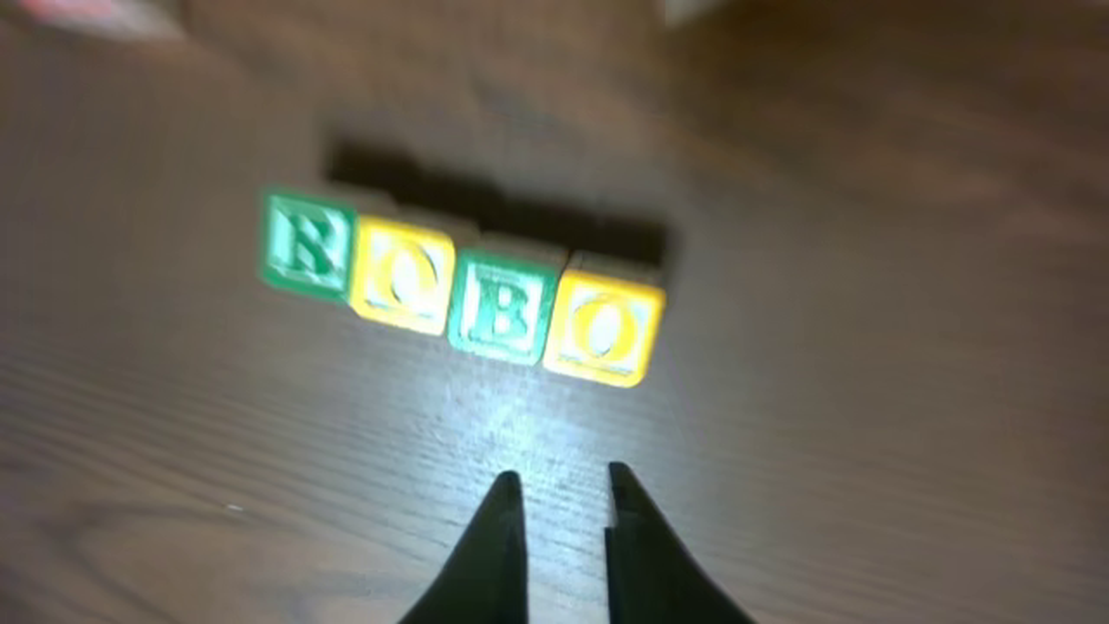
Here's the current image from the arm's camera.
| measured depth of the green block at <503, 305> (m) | 0.16 |
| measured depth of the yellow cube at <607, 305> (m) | 0.16 |
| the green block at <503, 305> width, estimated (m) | 0.03 |
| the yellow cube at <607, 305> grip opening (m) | 0.03 |
